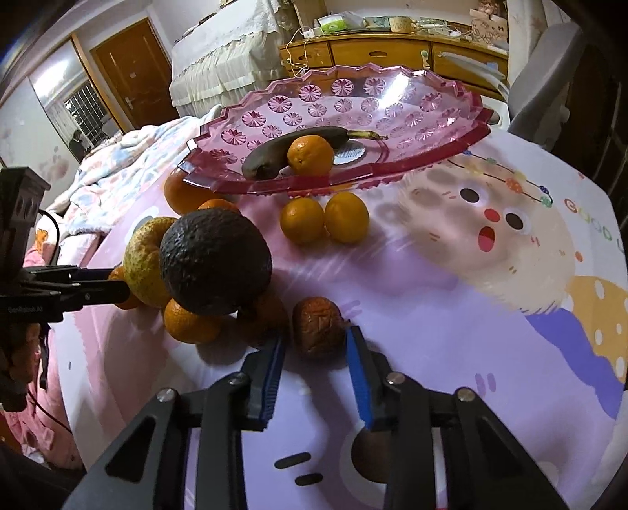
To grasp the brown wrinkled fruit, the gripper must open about 2.7 centimeters.
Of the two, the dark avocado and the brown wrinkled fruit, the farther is the brown wrinkled fruit.
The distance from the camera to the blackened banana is 16.5 centimeters.
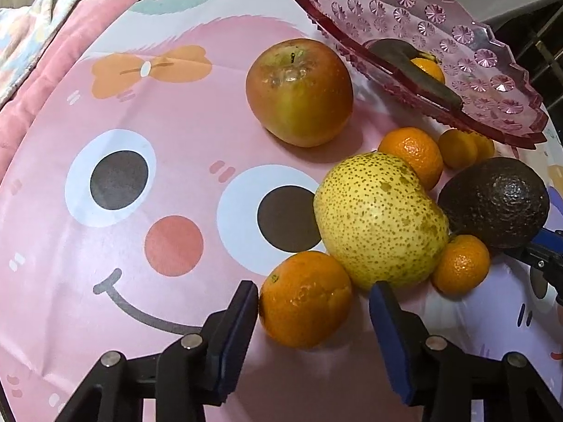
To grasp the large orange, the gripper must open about 4.5 centimeters.
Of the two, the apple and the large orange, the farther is the apple.
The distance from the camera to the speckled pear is 11.6 centimeters.
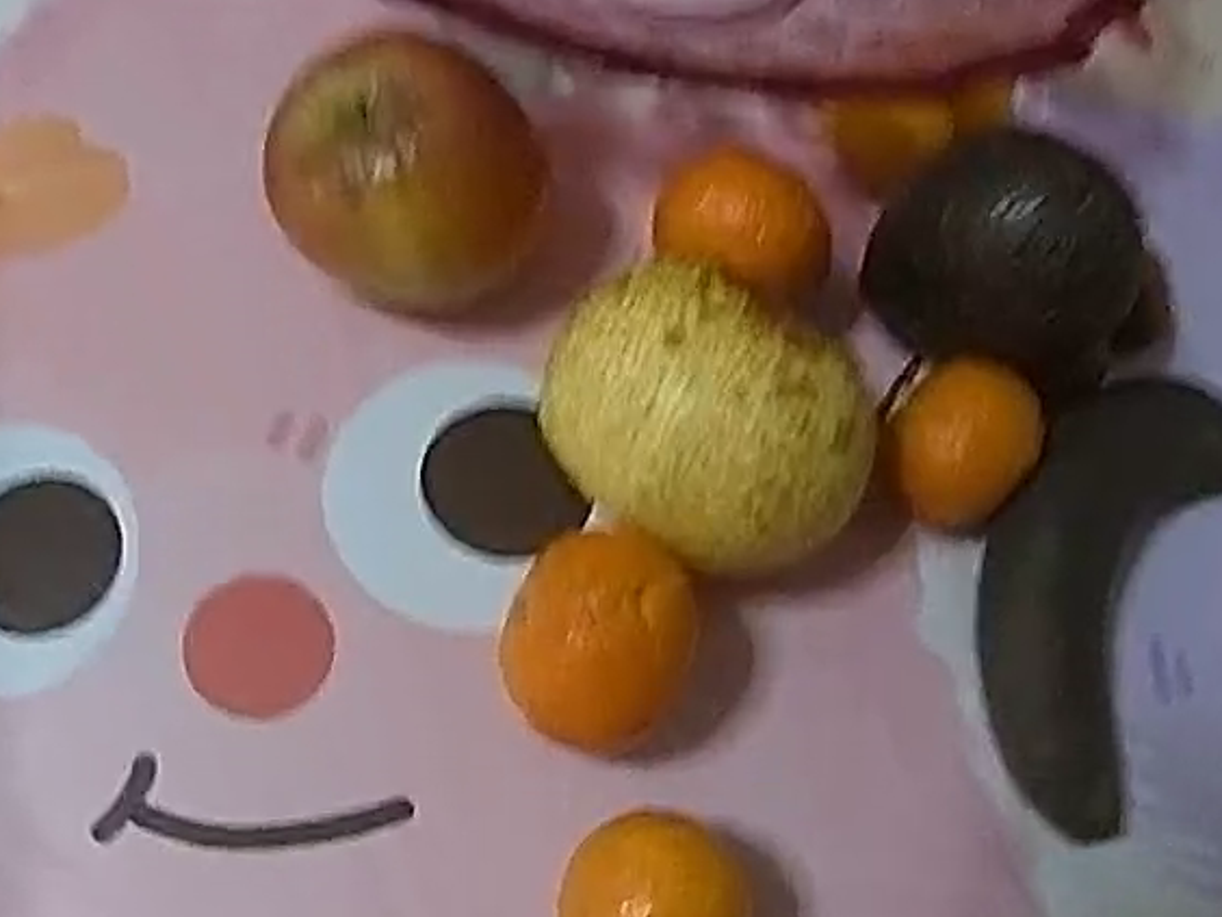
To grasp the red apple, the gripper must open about 6.9 centimeters.
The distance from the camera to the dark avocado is 26.9 centimeters.
